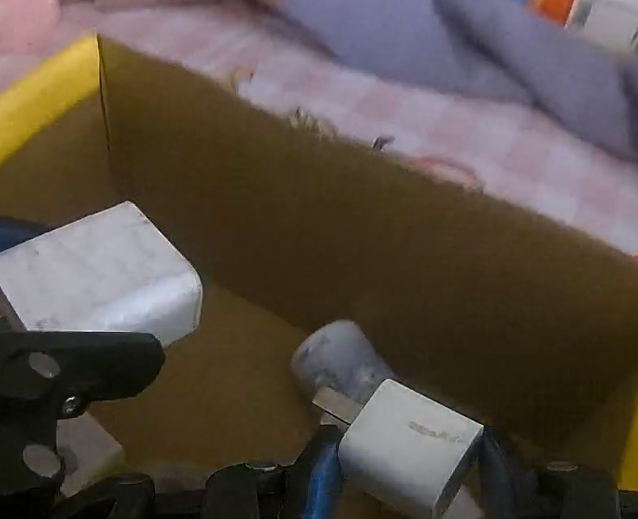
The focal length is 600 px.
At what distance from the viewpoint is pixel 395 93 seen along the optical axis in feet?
1.325

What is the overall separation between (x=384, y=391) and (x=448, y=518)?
0.291 ft

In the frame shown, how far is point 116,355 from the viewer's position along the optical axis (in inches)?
5.56

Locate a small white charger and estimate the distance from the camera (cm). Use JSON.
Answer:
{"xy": [408, 454], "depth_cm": 12.4}

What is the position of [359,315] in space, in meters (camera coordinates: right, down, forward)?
(0.015, 0.021, 0.232)

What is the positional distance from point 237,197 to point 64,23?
1.129ft

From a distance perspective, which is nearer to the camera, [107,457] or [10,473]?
[10,473]

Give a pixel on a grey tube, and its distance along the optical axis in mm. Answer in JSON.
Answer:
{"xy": [340, 361], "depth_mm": 226}

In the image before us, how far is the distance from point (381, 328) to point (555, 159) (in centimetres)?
21.7

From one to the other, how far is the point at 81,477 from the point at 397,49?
0.334 meters

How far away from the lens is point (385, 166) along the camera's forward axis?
0.180 meters

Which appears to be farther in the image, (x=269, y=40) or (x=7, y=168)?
(x=269, y=40)

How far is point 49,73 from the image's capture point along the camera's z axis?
0.204m

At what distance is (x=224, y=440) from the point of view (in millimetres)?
236

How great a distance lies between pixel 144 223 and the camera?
174 millimetres

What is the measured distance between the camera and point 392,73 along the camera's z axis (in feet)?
1.347

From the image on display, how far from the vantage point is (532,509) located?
0.284 ft

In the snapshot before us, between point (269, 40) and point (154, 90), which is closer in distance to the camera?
point (154, 90)

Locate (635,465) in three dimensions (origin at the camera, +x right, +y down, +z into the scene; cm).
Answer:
(7.7, 5.1, 12.8)
